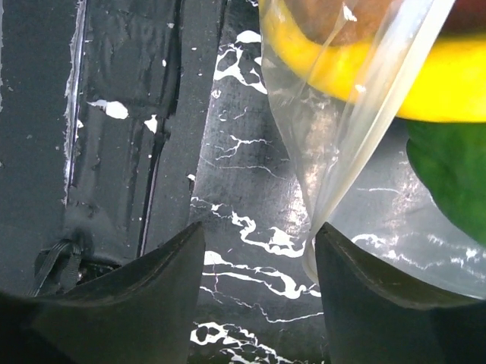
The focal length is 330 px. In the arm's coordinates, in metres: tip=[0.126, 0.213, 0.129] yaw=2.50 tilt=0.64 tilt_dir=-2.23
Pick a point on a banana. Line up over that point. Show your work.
Banana: pixel (473, 76)
Going straight down, the gripper lands at: (256, 175)
Gap right in the picture ≈ 0.078 m
Gap up in the picture ≈ 0.064 m
Picture right, in the arm's axes = (cos(yaw), sin(yaw)) = (cos(2.50), sin(2.50)) = (-0.801, 0.598)
Picture up, in the arm's axes = (-sin(yaw), cos(yaw)) = (-0.598, -0.801)
Move = gap right × picture right + gap up × picture up = 0.078 × (-0.801, 0.598) + 0.064 × (-0.598, -0.801) = (-0.101, -0.005) m
New position = tip + move = (0.126, 0.213) + (-0.101, -0.005) = (0.025, 0.208) m
Length of the move = √((-0.101)² + (-0.005)²) = 0.101 m
Lined up to begin with (within 0.02 m)? 0.101 ≥ 0.02, so no
